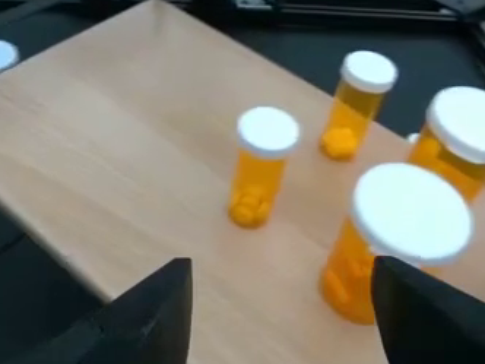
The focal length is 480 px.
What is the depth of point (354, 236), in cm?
18.6
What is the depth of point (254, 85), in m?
0.32
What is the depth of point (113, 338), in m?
0.07
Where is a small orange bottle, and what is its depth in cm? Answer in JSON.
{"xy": [268, 126], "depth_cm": 20.3}
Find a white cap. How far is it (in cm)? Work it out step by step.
Pixel: (414, 222)
Endpoints: (354, 196), (470, 233)
Apparent size = √((470 - 354)² + (233 - 196)²) = 122 px
Actual size ≈ 4.4 cm
Distance from the camera = focal length · actual size / apparent size = 480 · 4.4 / 122 = 17.3 cm
